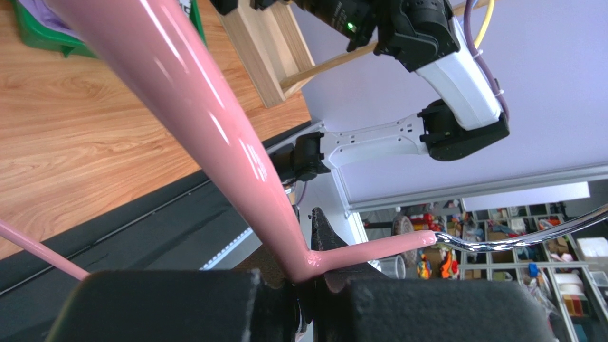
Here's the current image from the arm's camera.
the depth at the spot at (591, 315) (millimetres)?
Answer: Approx. 3599 mm.
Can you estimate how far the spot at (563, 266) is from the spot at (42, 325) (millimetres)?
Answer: Approx. 5308 mm.
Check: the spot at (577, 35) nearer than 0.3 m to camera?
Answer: No.
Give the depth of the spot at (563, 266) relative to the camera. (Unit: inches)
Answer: Approx. 158.6 in.
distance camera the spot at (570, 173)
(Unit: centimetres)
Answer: Approx. 70.6 cm.
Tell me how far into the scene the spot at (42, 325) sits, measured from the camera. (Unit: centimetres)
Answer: Approx. 32.9 cm.
